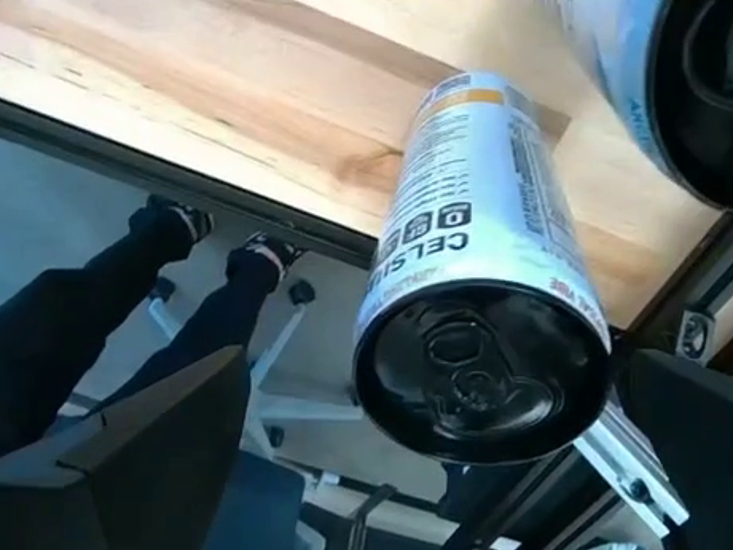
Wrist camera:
Estimate depth: point (633, 152).
[A] 223 mm
[B] 121 mm
[C] 66 mm
[D] 36 mm
-> A
How far does the camera sit from point (614, 129)?
[A] 220 mm
[B] 46 mm
[C] 101 mm
[D] 21 mm
-> A
How far off is point (670, 109) from whoever took this picture?
[A] 284 mm
[B] 143 mm
[C] 72 mm
[D] 36 mm
-> C
How far into the scene is point (668, 35), counting from the camera?
[A] 299 mm
[B] 141 mm
[C] 67 mm
[D] 635 mm
-> C
Camera distance of point (574, 369)?
[A] 53 mm
[B] 111 mm
[C] 26 mm
-> B
